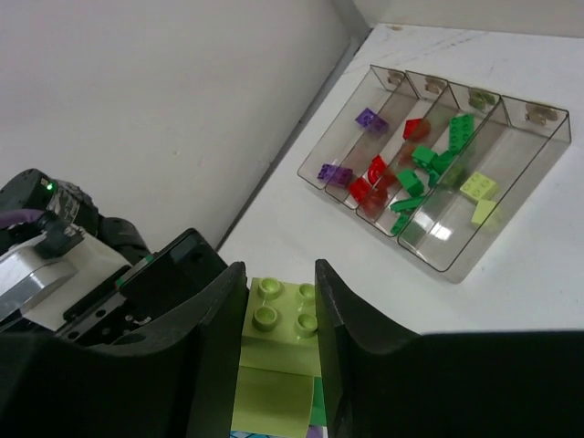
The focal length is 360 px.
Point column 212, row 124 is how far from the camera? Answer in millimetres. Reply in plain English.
Point column 212, row 124 has a depth from the camera of 734 mm.

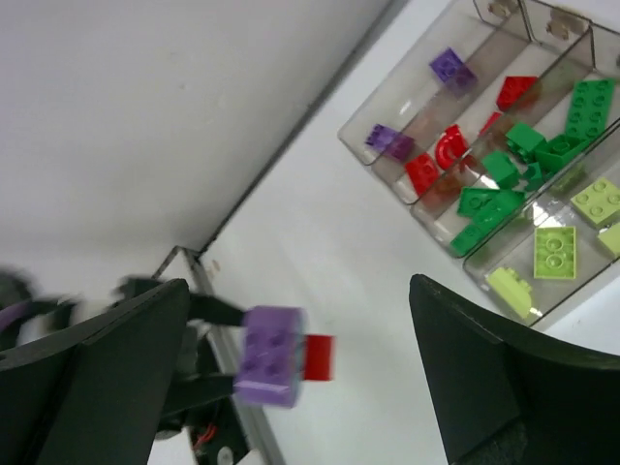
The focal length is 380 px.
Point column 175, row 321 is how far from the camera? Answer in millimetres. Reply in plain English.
Point column 175, row 321 has a depth from the camera of 135 mm.

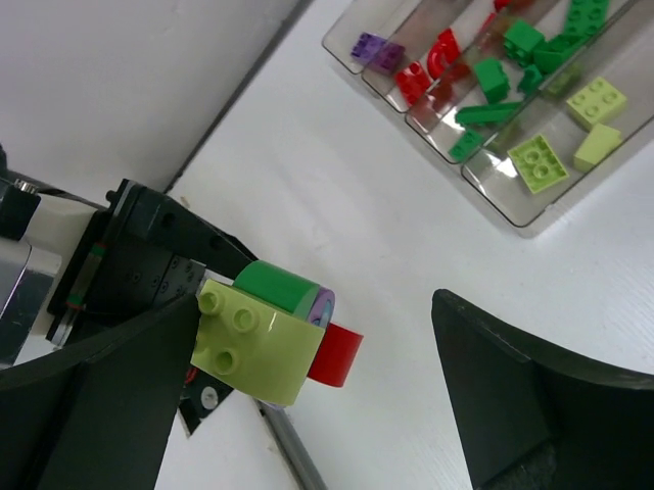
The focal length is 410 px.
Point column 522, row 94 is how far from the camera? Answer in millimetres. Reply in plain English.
Point column 522, row 94 has a depth from the camera of 391 mm.

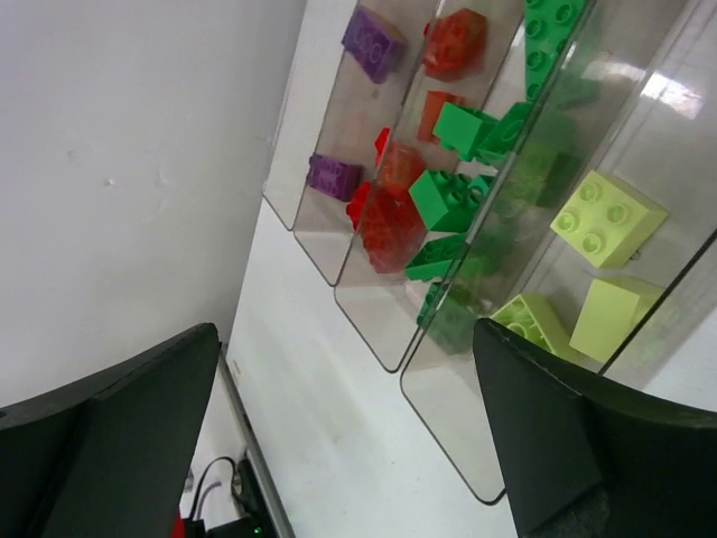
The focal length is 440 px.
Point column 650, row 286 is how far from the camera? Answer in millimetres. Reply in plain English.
Point column 650, row 286 has a depth from the camera of 184 mm.

